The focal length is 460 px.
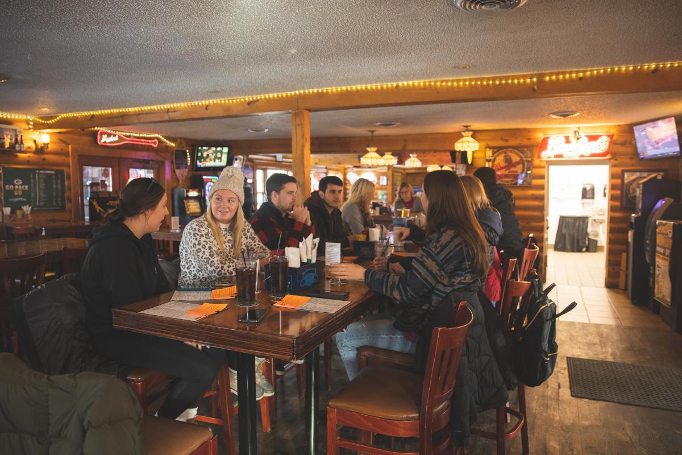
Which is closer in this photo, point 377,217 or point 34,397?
point 34,397

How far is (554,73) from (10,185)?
7664mm

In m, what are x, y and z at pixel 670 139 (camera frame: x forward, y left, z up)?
(6.72, -4.82, 1.28)

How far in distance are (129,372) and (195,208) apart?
7.22m

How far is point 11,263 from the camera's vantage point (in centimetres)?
316

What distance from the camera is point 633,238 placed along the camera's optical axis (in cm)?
627

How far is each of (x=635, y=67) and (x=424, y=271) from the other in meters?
3.61

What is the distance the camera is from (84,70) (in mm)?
4434

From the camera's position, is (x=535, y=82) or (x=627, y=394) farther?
(x=535, y=82)

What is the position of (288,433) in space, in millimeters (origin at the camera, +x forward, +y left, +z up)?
(2721, 308, -1220)

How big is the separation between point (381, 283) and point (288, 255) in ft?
1.54

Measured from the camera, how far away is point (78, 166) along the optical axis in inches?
316

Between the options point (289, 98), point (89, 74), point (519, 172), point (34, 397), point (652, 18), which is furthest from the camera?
point (519, 172)

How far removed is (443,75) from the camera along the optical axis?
15.4 feet

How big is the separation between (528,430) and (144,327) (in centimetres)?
238

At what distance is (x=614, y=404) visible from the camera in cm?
322

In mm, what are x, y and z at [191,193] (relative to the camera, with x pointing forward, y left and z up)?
(9516, 3090, 700)

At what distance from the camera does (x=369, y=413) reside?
5.91 feet

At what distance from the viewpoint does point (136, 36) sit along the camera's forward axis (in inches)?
136

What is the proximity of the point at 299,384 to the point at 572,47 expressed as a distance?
3384mm

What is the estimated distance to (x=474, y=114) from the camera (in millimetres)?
6863

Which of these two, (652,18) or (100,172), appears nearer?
(652,18)

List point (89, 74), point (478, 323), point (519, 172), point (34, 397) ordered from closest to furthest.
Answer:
point (34, 397), point (478, 323), point (89, 74), point (519, 172)
